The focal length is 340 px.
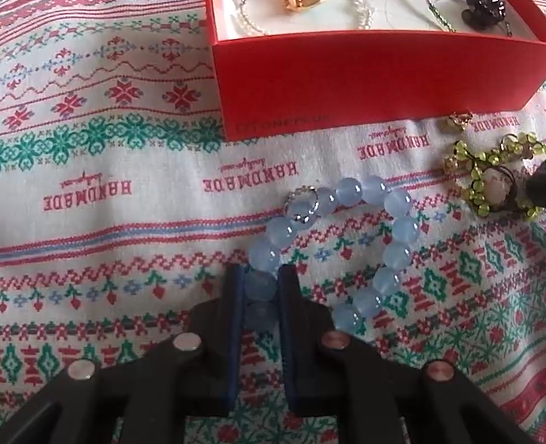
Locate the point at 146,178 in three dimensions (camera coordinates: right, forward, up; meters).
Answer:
(-0.051, 0.130, 0.017)

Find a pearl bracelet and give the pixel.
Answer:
(248, 24)

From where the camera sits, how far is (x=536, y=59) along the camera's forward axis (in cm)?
11.8

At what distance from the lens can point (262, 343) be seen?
0.379 feet

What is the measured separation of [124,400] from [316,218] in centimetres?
9.9

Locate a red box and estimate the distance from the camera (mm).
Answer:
[385, 82], 127 mm

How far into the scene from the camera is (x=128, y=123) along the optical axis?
0.134 m

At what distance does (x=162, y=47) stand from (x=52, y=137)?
75 mm

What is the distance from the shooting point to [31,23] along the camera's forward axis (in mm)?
147

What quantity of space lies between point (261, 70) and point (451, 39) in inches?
2.97

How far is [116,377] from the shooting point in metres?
0.070

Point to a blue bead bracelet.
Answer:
[391, 239]

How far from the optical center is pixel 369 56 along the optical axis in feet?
0.365

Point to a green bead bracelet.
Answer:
(485, 172)

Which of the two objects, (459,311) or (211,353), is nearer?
(211,353)

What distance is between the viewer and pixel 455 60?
0.117 meters

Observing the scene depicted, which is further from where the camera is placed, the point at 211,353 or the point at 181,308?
the point at 181,308

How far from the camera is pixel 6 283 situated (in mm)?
114

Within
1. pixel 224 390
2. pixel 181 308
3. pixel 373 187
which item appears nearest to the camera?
pixel 224 390

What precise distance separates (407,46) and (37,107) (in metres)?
0.167

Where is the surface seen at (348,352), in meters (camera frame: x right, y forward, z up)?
(0.018, 0.077, -0.031)
